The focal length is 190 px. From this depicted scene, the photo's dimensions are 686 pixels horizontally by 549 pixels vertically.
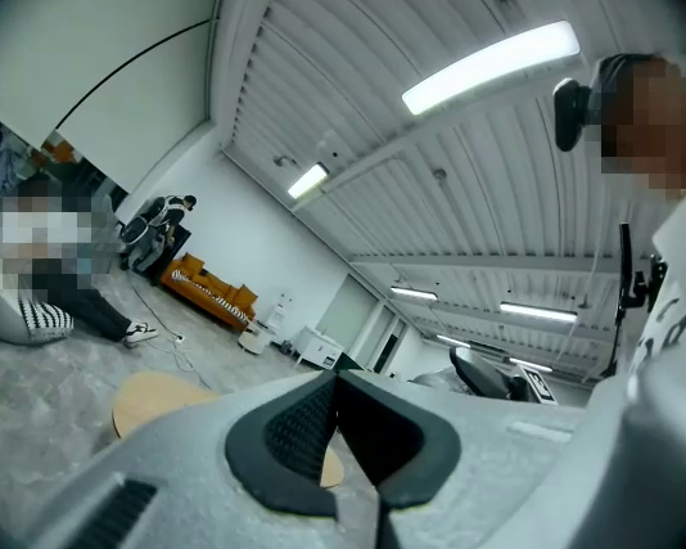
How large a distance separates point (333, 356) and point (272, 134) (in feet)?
15.251

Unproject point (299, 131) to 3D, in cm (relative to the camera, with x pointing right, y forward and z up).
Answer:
(-55.7, 219.7, 189.7)

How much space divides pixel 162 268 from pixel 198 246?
867 millimetres

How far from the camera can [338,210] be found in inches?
135.64

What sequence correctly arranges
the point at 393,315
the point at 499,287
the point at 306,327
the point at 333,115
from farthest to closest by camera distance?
the point at 393,315
the point at 306,327
the point at 499,287
the point at 333,115

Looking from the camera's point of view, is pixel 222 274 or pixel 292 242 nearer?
pixel 222 274

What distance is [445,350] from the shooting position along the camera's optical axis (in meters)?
5.552

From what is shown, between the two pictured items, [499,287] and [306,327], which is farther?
[306,327]

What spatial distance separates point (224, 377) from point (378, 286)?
4623mm

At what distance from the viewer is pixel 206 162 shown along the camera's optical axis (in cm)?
289.9

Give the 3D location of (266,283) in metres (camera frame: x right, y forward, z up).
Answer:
(-1.616, 3.924, -0.191)

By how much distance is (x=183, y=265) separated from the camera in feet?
9.248

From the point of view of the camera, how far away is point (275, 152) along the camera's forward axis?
2797mm

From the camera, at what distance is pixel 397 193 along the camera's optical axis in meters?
2.379

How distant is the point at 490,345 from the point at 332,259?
4.894 meters

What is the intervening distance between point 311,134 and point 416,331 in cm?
641.5

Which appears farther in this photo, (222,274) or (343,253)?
(343,253)

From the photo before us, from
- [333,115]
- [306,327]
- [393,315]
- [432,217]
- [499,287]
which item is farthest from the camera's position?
[393,315]

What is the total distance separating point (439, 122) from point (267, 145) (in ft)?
8.836

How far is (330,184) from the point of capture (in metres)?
2.591

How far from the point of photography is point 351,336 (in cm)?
541.2

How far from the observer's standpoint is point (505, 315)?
327.3 centimetres

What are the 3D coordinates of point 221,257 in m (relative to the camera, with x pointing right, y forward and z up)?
(-2.358, 3.384, 0.327)
